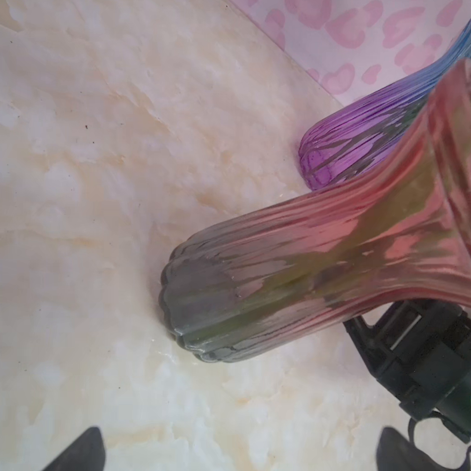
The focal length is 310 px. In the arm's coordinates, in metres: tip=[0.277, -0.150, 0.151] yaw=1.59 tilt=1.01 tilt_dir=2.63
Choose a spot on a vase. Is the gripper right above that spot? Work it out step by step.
Vase: pixel (350, 141)
Spot straight below the gripper: (93, 419)
Offset right in the image ≈ 0.230 m
Offset up in the image ≈ 0.283 m
Image right, in the arm's axes = (cos(yaw), sin(yaw)) = (cos(1.59), sin(1.59)) = (-0.019, 1.000)
Image up, in the arm's axes = (-sin(yaw), cos(yaw)) = (-1.000, -0.019)
Move = offset right · image right + offset up · image up = 0.230 · (-0.019, 1.000) + 0.283 · (-1.000, -0.019) = (-0.287, 0.225) m
New position = tip + move = (0.277, -0.150) + (-0.287, 0.225) = (-0.010, 0.075) m
Distance to move = √((-0.287)² + 0.225²) = 0.365 m
Lined up (within 0.02 m)? 0.365 ≥ 0.02, so no
